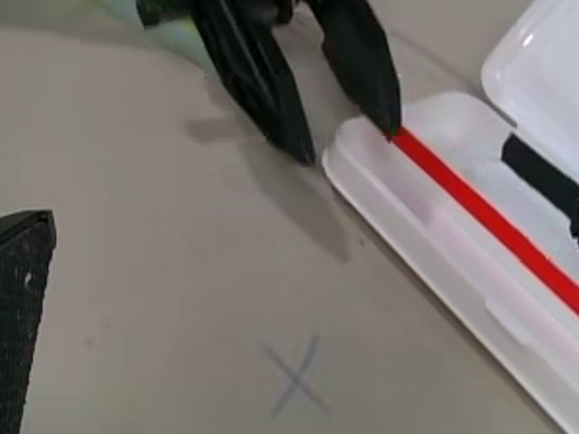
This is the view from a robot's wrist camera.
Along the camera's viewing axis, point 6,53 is 32 centimetres out.
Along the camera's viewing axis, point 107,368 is 23 centimetres out.
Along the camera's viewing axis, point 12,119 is 29 centimetres out.
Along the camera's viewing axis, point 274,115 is 27 centimetres out.
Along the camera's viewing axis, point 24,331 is 9 centimetres out.
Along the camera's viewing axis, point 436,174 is 32 centimetres out.
